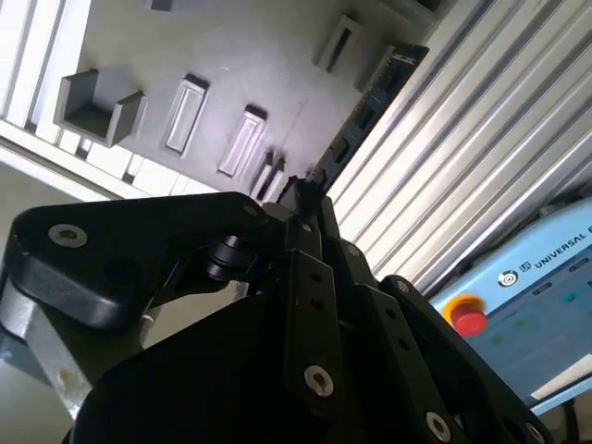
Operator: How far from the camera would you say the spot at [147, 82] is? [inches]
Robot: ~10 inches
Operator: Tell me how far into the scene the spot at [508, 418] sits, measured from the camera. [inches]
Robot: ~3 inches
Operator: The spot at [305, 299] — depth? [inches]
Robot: ~3 inches
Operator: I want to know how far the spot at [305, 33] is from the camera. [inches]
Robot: ~10 inches
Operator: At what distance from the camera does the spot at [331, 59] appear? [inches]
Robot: ~10 inches
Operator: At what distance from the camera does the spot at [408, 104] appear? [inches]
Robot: ~11 inches
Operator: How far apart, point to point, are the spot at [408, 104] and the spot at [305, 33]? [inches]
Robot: ~4 inches
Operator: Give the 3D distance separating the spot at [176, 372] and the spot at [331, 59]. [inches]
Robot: ~10 inches
